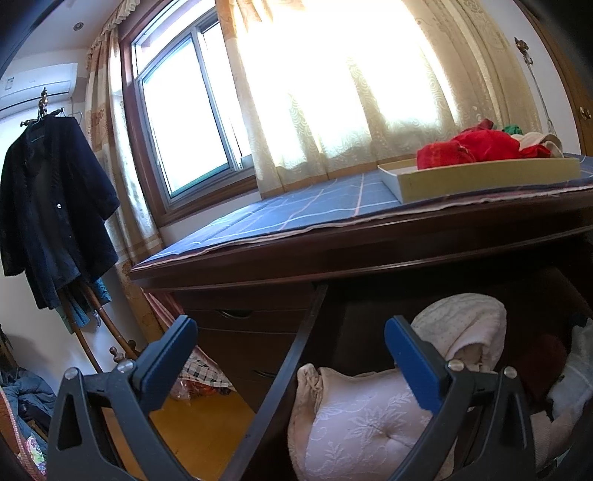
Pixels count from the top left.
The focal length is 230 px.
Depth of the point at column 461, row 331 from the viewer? 13.2 cm.
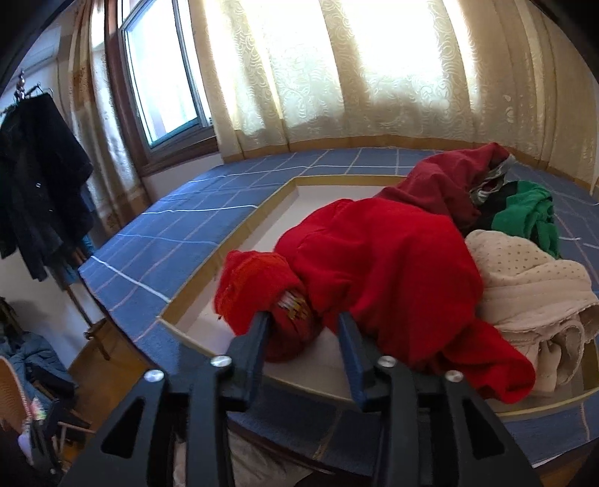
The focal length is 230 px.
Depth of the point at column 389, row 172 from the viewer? 35.9 cm.
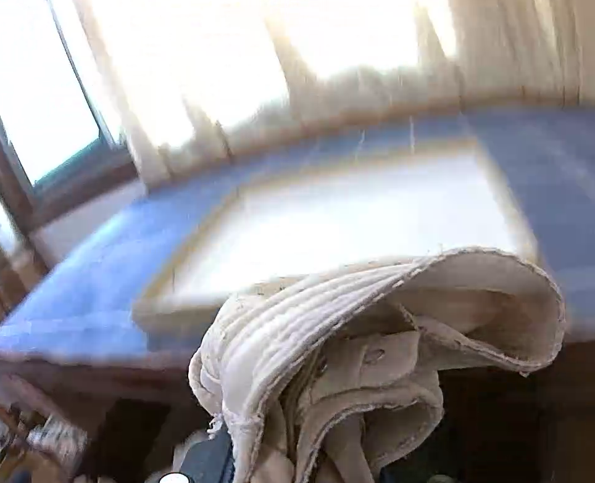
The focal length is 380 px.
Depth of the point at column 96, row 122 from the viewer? 98.5 cm.
